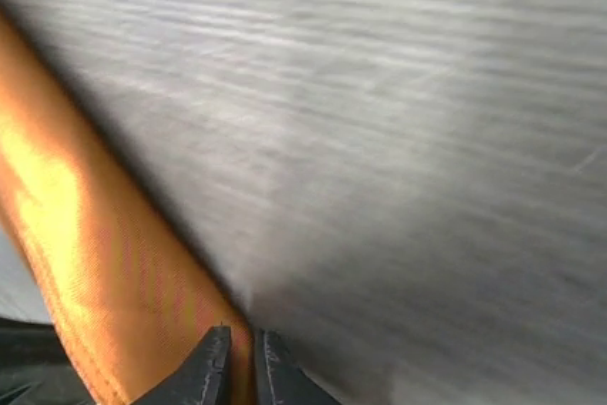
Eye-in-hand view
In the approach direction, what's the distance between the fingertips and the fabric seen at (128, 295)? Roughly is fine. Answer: 12 mm
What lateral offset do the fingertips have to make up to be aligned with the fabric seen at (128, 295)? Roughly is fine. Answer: left by 31 mm
